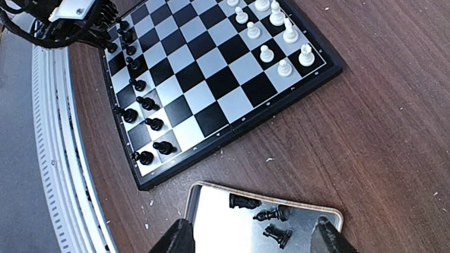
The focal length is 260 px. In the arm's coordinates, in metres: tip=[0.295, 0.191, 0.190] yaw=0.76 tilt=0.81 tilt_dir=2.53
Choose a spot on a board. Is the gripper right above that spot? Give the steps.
Board: pixel (211, 87)
Spot straight below the gripper: (284, 205)
Error right in the image ≈ -0.079 m
Error up in the image ≈ 0.135 m
Image right, in the arm's axes = (cos(yaw), sin(yaw)) = (cos(0.76), sin(0.76)) = (0.725, 0.689)
Image up, in the arm's axes = (-sin(yaw), cos(yaw)) = (-0.689, 0.725)
Move = error right · image right + error up · image up = -0.079 · (0.725, 0.689) + 0.135 · (-0.689, 0.725) = (-0.150, 0.043) m
New position = tip + move = (0.295, 0.191) + (-0.150, 0.043) = (0.145, 0.234) m
Length of the move = √((-0.150)² + 0.043²) = 0.156 m
Lined up (within 0.02 m)? 0.156 ≥ 0.02, so no
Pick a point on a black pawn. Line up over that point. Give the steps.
Black pawn: pixel (156, 124)
Spot straight below the gripper: (284, 205)
Error right in the image ≈ -0.147 m
Error up in the image ≈ 0.092 m
Image right, in the arm's axes = (cos(yaw), sin(yaw)) = (cos(0.76), sin(0.76)) = (0.725, 0.689)
Image up, in the arm's axes = (-sin(yaw), cos(yaw)) = (-0.689, 0.725)
Move = error right · image right + error up · image up = -0.147 · (0.725, 0.689) + 0.092 · (-0.689, 0.725) = (-0.170, -0.035) m
New position = tip + move = (0.295, 0.191) + (-0.170, -0.035) = (0.125, 0.156) m
Length of the move = √((-0.170)² + (-0.035)²) = 0.174 m
Lined up before the move (within 0.02 m)? 0.174 ≥ 0.02, so no
